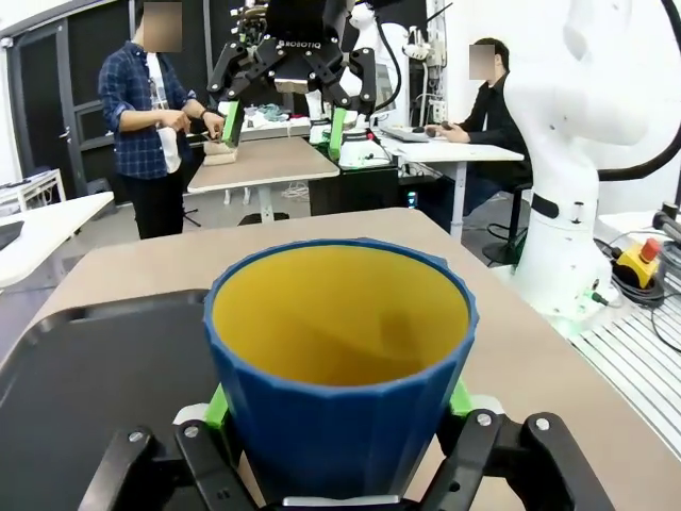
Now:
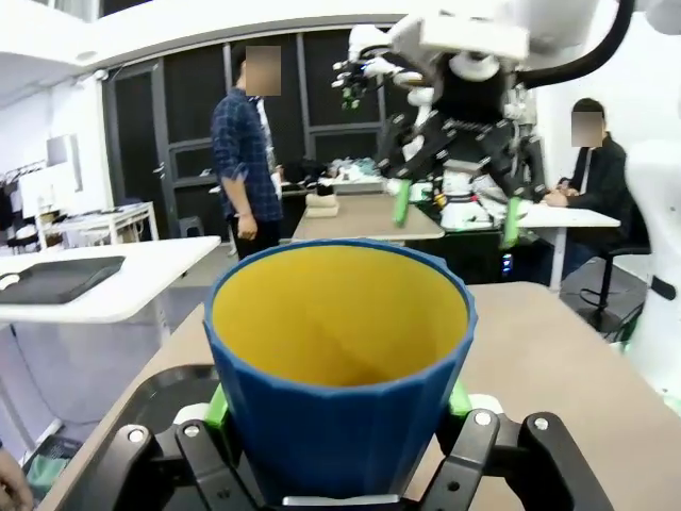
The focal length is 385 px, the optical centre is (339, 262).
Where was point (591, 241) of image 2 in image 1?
[495, 175]
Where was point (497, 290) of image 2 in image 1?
[371, 215]
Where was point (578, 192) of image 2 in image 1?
[480, 128]
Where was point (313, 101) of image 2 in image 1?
[216, 51]
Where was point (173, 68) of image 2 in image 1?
[78, 29]
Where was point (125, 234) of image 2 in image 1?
[34, 205]
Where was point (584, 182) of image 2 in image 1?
[486, 119]
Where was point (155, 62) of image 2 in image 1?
[60, 23]
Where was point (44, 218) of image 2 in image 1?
out of view
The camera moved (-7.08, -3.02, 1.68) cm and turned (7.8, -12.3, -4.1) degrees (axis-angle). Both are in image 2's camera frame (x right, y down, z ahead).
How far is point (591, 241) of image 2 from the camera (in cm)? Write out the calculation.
In image 1: (495, 175)
Lens distortion: too large to triangulate
Depth by eye ≈ 193.4 cm
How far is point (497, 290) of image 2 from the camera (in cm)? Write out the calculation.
In image 1: (371, 215)
Lens distortion: too large to triangulate
Depth by eye ≈ 61.2 cm
